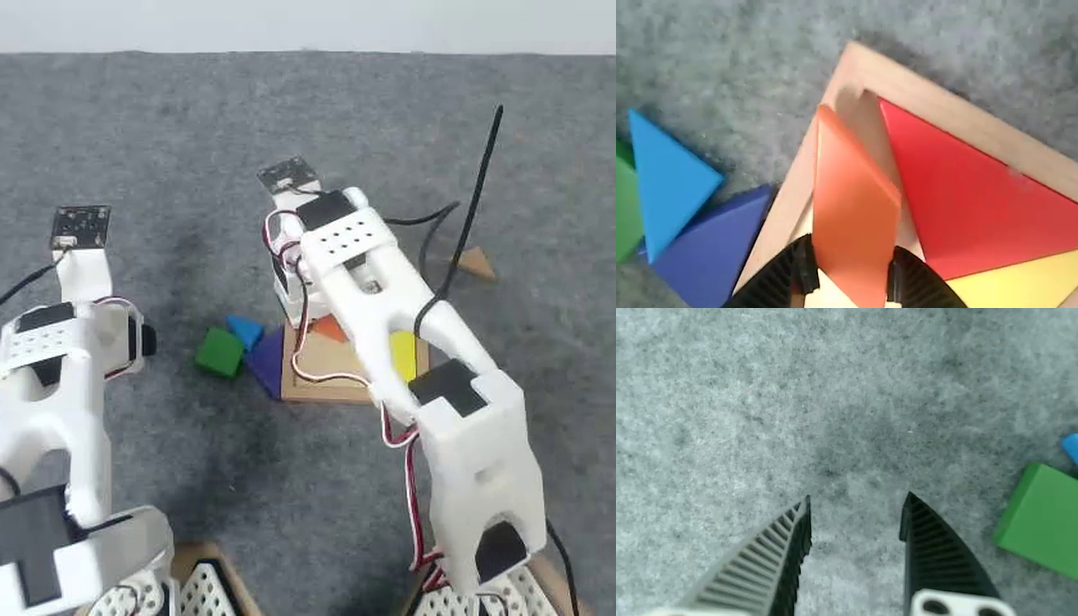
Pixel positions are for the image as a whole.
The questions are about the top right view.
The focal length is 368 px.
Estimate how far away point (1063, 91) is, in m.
0.12
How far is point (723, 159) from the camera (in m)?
0.13
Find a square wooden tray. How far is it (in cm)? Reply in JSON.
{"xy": [962, 115], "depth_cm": 11.4}
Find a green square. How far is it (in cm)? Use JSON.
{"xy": [619, 213], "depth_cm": 12.9}
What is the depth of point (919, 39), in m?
0.11
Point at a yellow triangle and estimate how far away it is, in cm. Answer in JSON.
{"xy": [1027, 286], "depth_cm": 14.4}
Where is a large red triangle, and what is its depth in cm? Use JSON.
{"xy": [978, 205], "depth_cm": 12.8}
